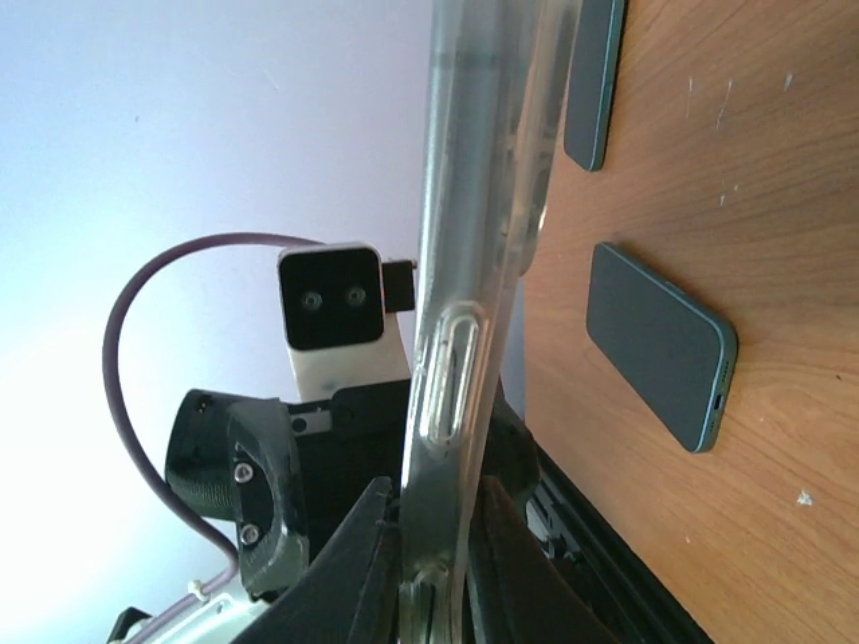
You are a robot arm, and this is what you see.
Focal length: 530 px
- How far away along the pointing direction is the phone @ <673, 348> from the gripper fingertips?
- 16.0cm.
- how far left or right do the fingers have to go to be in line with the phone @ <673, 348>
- Right by 12.0cm.
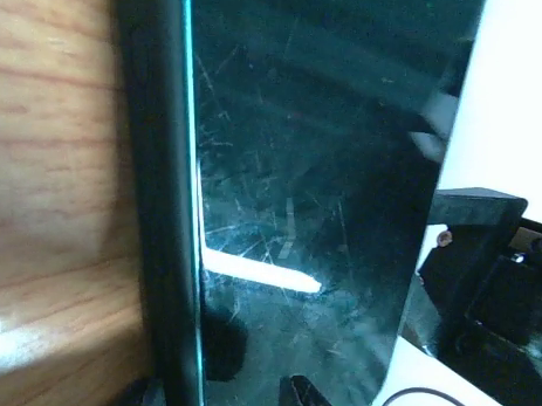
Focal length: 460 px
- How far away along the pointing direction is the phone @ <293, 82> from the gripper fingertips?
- 1.3cm.
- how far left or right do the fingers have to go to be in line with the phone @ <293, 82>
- Right by 1.2cm.
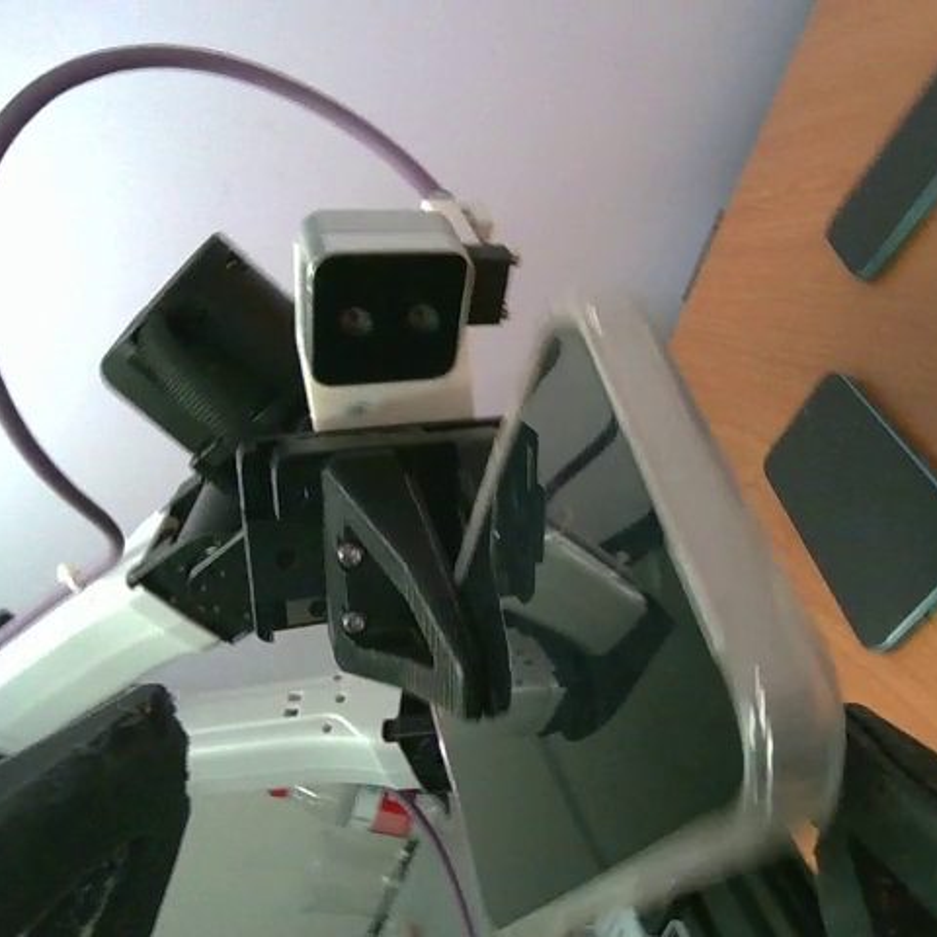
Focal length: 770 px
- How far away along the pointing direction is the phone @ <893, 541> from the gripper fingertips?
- 20.8cm.
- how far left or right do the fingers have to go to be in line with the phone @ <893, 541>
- Right by 16.9cm.
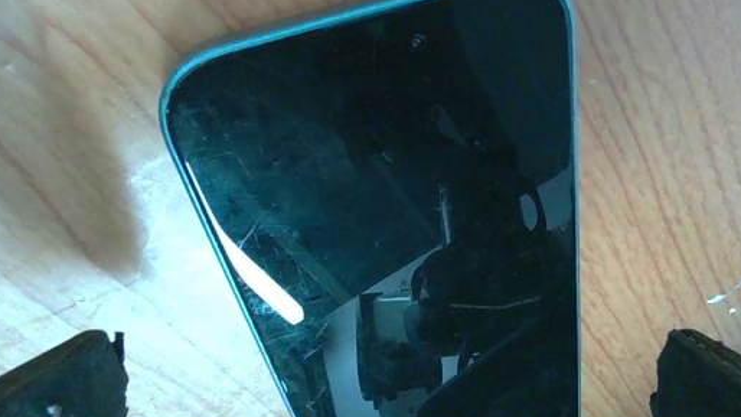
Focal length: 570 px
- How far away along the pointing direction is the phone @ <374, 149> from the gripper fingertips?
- 1.9cm.
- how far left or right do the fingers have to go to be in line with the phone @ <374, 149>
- Left by 0.3cm.
